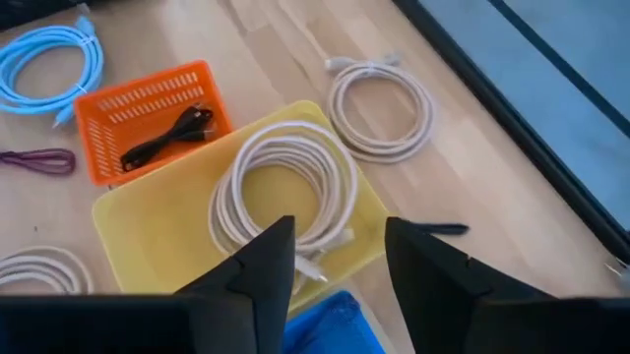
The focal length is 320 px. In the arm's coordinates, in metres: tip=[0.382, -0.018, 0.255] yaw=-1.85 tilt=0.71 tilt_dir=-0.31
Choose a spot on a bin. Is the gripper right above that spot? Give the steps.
Bin: pixel (149, 247)
Where the gripper would land: (318, 268)
Error right in the picture ≈ -0.189 m
Error up in the picture ≈ 0.025 m
Picture right, in the arm's axes = (cos(yaw), sin(yaw)) = (cos(-1.85), sin(-1.85)) = (-0.276, -0.961)
Picture up, in the arm's axes = (-sin(yaw), cos(yaw)) = (0.961, -0.276)
Move = error right · picture right + error up · picture up = -0.189 · (-0.276, -0.961) + 0.025 · (0.961, -0.276) = (0.076, 0.175) m
Goal = tip + move = (0.382, -0.018) + (0.076, 0.175) = (0.458, 0.157) m
Distance to move = √(0.076² + 0.175²) = 0.191 m
Lined up (within 0.02 m)? 0.191 ≥ 0.02, so no
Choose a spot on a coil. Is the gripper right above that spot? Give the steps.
Coil: pixel (286, 192)
Where the gripper would land: (318, 268)
Error right in the picture ≈ -0.036 m
Error up in the picture ≈ 0.093 m
Picture right, in the arm's axes = (cos(yaw), sin(yaw)) = (cos(-1.85), sin(-1.85)) = (-0.276, -0.961)
Picture up, in the arm's axes = (-sin(yaw), cos(yaw)) = (0.961, -0.276)
Move = error right · picture right + error up · picture up = -0.036 · (-0.276, -0.961) + 0.093 · (0.961, -0.276) = (0.099, 0.009) m
Goal = tip + move = (0.382, -0.018) + (0.099, 0.009) = (0.481, -0.009) m
Distance to move = √(0.099² + 0.009²) = 0.099 m
Lined up (within 0.02 m)? 0.099 ≥ 0.02, so no
